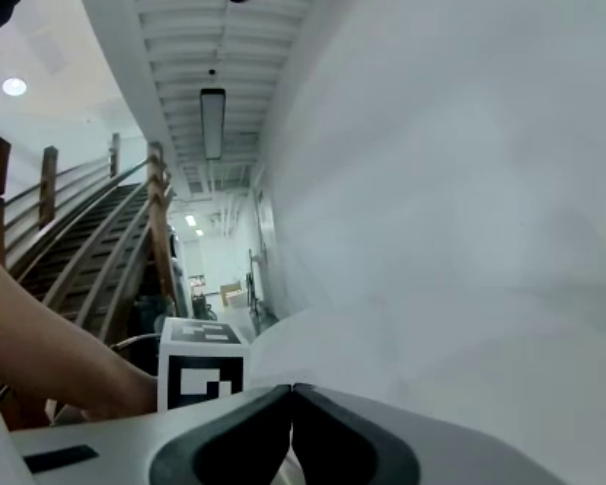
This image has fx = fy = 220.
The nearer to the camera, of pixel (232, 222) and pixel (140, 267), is pixel (140, 267).
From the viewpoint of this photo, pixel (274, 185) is 2.5m away.
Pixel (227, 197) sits 4.0m from the camera.
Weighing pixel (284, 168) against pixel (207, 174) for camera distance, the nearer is pixel (284, 168).
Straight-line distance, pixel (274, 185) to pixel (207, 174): 1.6m.
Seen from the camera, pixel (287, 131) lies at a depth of 1.9m.
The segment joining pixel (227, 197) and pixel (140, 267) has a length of 2.5m.
